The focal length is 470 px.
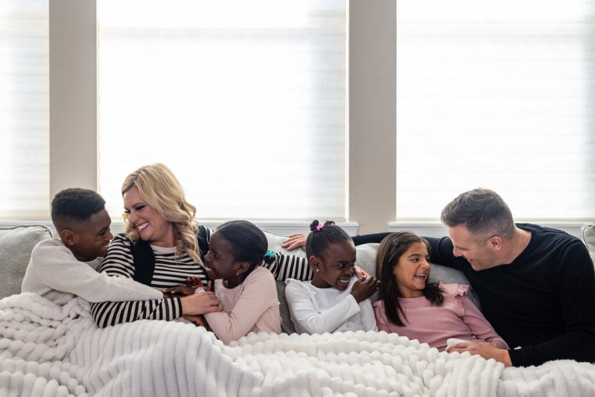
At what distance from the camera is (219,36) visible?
2824mm

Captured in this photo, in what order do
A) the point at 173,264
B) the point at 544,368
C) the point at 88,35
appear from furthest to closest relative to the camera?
the point at 88,35, the point at 173,264, the point at 544,368

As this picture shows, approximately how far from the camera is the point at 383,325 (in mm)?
1864

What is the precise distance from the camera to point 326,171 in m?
2.83

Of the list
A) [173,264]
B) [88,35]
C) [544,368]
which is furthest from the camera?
[88,35]

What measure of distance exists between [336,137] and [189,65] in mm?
994

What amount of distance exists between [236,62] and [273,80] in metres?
0.25

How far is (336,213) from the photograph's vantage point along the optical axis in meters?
2.83

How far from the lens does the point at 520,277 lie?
1731mm

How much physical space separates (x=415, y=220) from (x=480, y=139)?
2.10 feet

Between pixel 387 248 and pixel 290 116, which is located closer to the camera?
pixel 387 248

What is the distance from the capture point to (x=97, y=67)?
8.89 feet

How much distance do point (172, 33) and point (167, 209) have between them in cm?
142

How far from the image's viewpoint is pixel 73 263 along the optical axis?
5.36 feet

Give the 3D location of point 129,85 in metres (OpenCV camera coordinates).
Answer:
(-1.01, -0.68, 2.79)

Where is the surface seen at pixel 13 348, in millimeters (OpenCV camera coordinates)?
(-871, 460, 1430)

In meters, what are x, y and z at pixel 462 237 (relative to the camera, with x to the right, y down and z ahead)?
(0.61, 0.14, 1.73)

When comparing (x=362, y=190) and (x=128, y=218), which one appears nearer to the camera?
(x=128, y=218)

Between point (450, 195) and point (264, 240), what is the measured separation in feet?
4.92

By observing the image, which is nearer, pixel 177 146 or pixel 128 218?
pixel 128 218

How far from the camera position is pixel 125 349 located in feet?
4.58

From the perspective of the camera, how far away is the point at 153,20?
9.22ft

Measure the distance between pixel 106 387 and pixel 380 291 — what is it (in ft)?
3.65
